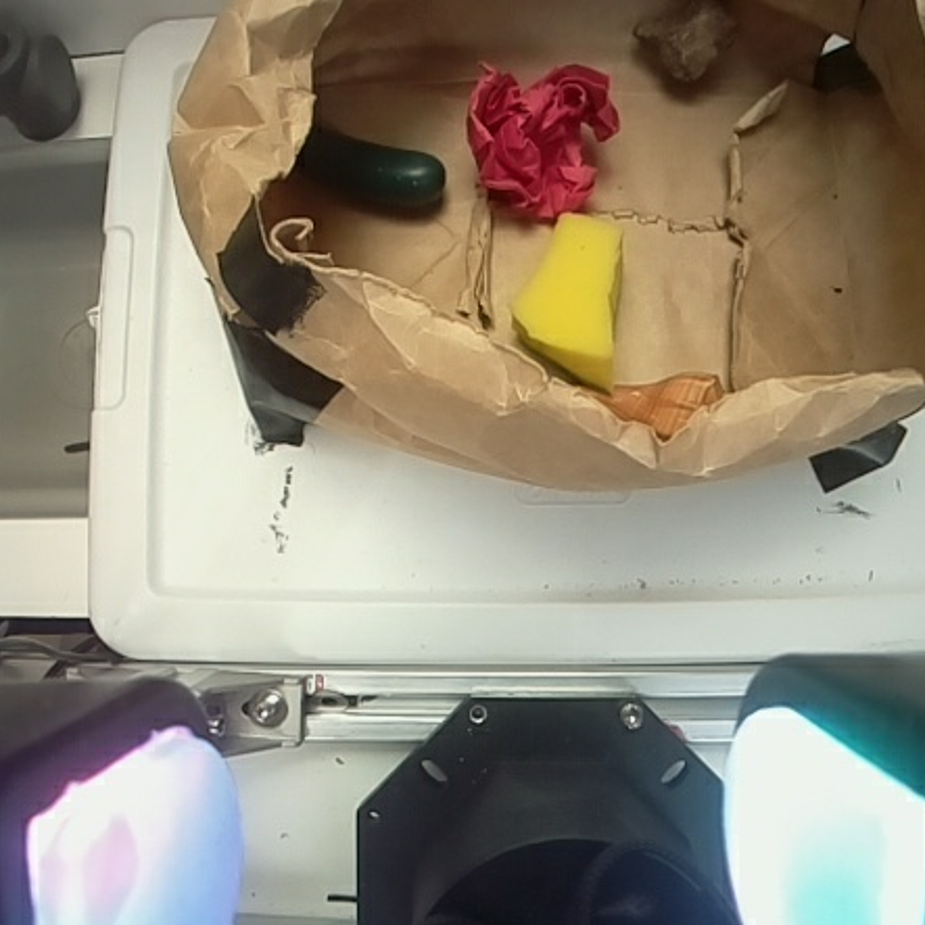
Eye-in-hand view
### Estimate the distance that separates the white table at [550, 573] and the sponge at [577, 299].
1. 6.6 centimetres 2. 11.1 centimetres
2.

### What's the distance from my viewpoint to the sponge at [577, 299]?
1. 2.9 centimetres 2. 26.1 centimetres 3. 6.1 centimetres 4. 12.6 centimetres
2.

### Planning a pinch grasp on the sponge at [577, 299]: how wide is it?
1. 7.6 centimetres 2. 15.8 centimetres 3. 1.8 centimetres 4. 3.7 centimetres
4.

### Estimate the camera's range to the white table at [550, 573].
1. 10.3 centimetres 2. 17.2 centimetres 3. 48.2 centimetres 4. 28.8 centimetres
4.

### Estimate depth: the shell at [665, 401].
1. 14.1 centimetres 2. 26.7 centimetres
2.

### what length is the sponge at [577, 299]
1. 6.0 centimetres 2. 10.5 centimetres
1.

